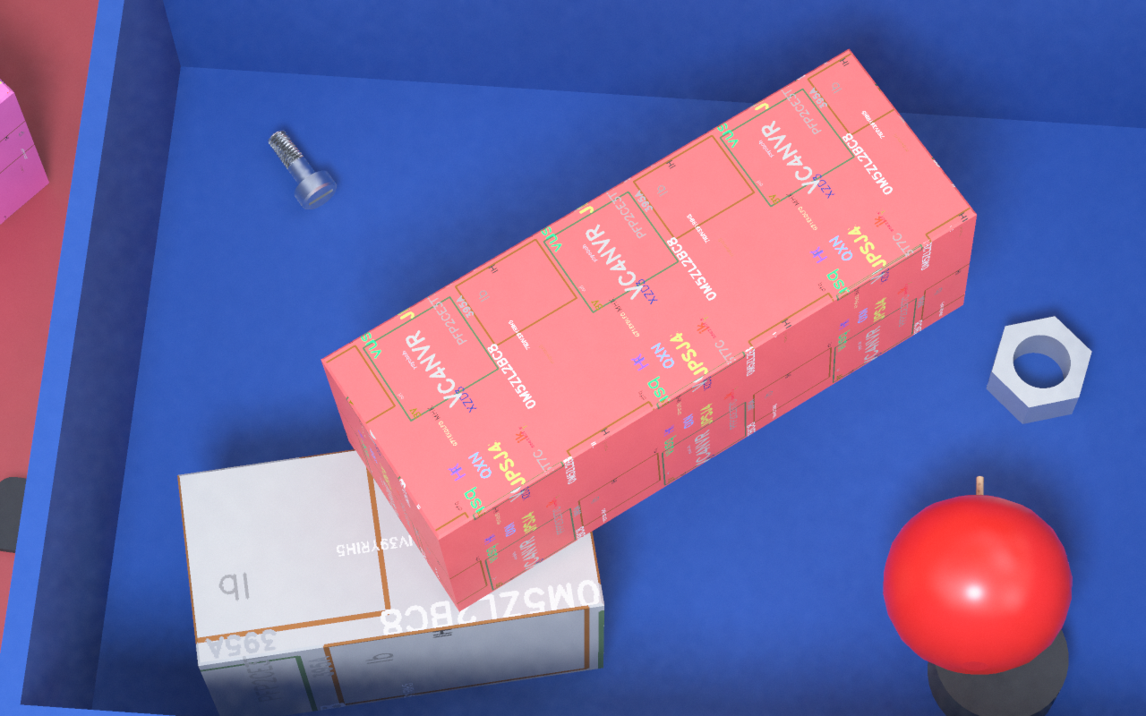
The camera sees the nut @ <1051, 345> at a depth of 108.4 cm.
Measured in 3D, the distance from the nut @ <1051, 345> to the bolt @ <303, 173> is 28.1 cm.
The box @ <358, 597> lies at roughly 98.2 cm from the camera.
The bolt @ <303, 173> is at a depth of 110.9 cm.
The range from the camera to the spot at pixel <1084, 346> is 107.6 cm.
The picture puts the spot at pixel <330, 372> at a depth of 93.9 cm.
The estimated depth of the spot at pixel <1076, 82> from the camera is 109.8 cm.
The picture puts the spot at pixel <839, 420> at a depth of 108.4 cm.
